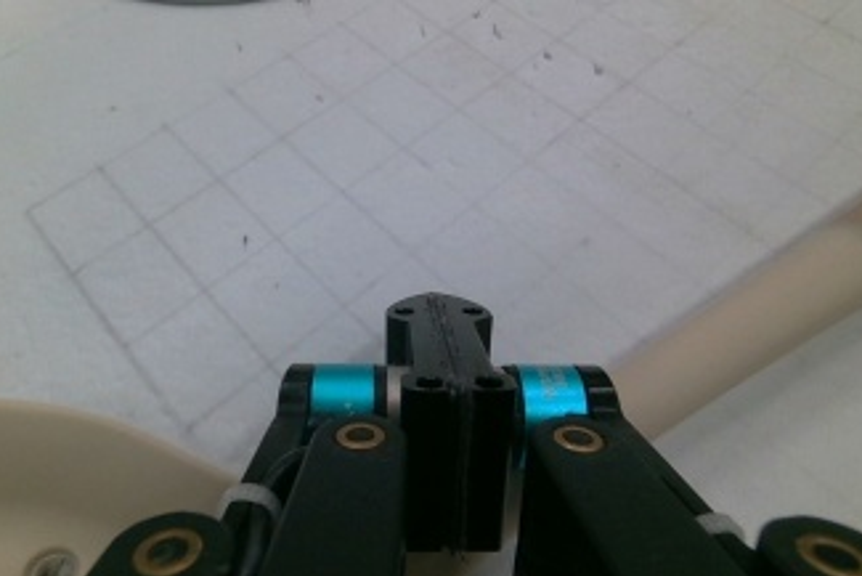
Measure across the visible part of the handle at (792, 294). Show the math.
Real size ≈ 1.7 cm
Endpoints: (770, 261), (818, 331)
Apparent size = sqrt((818 - 770)^2 + (331 - 261)^2) = 85 px
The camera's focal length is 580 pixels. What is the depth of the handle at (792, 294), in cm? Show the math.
Depth = focal length * real size / apparent size = 580 * 1.7 / 85 = 11.6 cm
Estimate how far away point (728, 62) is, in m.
0.153
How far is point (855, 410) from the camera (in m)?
0.108
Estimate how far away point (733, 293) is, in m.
0.118
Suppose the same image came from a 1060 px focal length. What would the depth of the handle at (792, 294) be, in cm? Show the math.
Depth = focal length * real size / apparent size = 1060 * 1.7 / 85 = 21.2 cm
